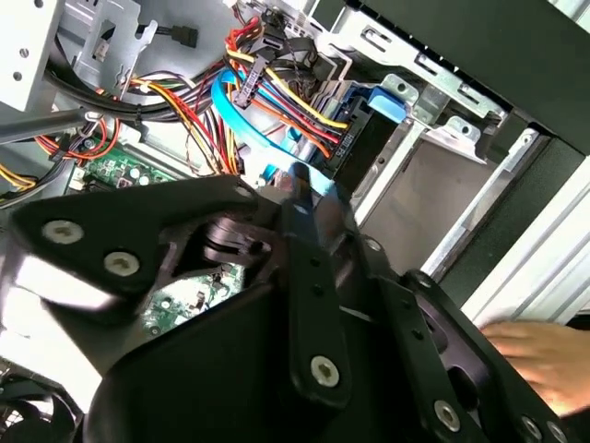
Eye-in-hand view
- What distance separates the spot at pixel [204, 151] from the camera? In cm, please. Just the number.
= 24.5
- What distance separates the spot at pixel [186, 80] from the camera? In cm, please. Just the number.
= 27.7
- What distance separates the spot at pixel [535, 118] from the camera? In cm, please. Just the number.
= 15.0
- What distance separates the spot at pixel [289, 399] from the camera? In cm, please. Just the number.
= 6.2
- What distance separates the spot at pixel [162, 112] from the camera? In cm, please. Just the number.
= 26.0
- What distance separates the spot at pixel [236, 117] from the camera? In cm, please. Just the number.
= 16.8
